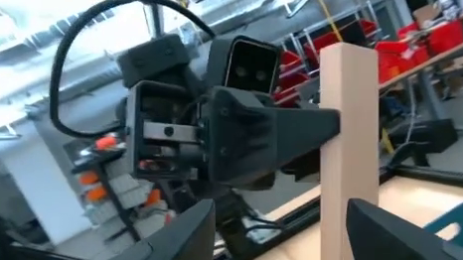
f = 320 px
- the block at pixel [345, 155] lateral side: right
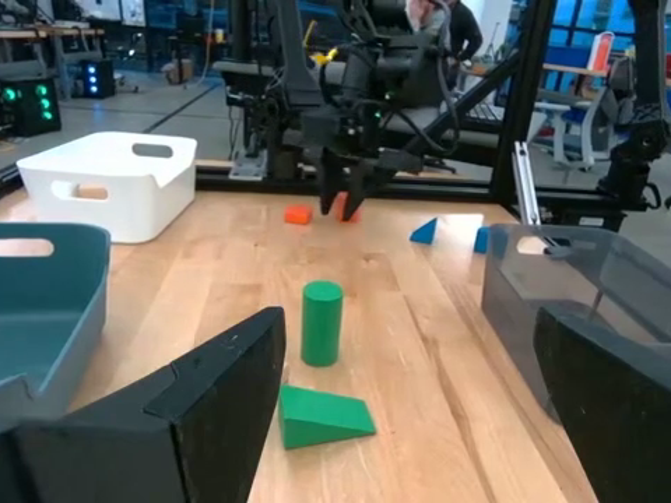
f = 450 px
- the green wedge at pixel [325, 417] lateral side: left
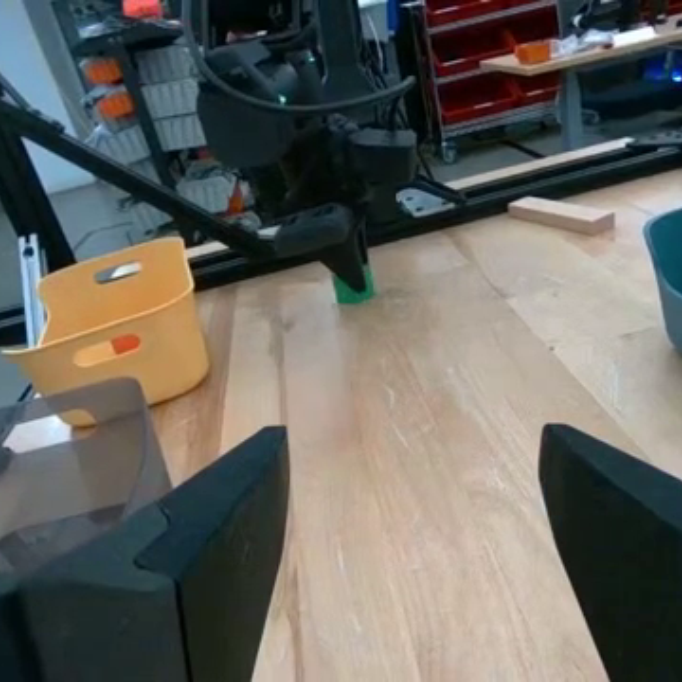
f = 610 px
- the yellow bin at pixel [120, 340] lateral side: left
